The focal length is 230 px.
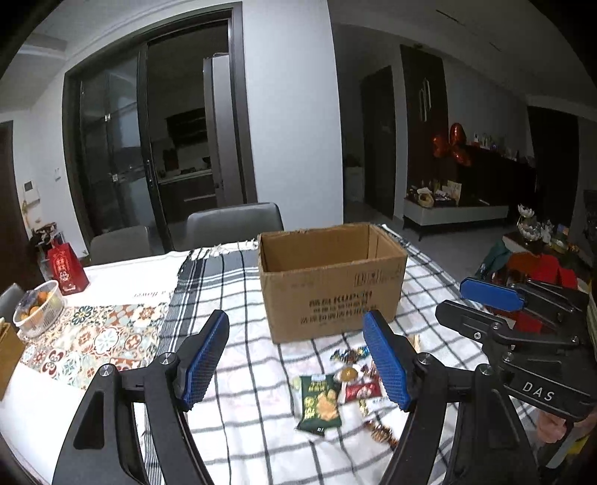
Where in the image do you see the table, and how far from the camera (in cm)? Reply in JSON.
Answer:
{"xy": [123, 276], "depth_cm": 63.8}

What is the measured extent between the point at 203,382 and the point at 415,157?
2846 millimetres

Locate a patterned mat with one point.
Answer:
[101, 336]

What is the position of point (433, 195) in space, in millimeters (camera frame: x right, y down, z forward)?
(1549, -657, 2198)

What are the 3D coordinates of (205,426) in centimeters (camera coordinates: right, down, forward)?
(-12.9, 24.8, 24.1)

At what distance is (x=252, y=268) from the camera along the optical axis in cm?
63.3

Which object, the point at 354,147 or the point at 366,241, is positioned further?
the point at 354,147

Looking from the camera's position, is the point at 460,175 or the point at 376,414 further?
the point at 460,175

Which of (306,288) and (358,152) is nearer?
(306,288)

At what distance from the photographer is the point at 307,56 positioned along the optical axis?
1085 mm

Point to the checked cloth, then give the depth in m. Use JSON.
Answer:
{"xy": [231, 291], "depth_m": 0.541}

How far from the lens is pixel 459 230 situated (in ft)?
7.991

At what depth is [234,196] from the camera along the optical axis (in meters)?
1.616

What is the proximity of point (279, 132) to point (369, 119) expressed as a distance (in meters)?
2.393

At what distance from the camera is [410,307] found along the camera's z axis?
43.7cm

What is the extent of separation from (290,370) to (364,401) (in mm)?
128

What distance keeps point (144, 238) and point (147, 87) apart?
4.189ft

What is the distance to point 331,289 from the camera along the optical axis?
0.338 meters

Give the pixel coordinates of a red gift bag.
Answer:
(67,269)

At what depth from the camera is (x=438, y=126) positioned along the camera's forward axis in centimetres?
203.5

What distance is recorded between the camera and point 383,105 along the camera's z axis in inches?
95.93

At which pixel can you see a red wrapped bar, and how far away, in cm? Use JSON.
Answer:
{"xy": [361, 391], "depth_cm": 27.1}

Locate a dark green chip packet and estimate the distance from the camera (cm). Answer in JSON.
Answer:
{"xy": [320, 405], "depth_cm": 25.8}
